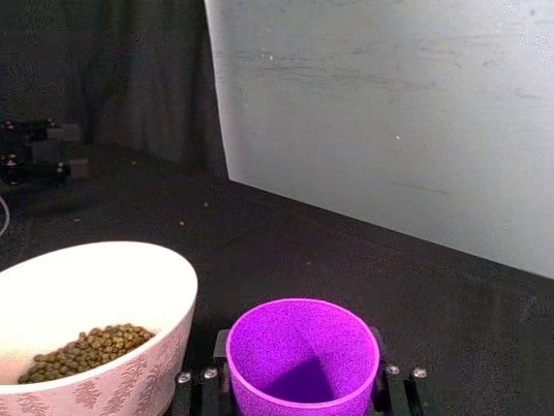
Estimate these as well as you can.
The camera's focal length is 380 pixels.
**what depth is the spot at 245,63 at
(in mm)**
920 millimeters

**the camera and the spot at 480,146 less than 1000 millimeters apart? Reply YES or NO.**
YES

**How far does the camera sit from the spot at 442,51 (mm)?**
633 millimeters

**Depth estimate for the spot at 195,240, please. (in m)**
0.45 meters

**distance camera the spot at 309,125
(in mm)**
855 millimeters

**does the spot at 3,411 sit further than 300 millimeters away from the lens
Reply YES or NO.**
NO

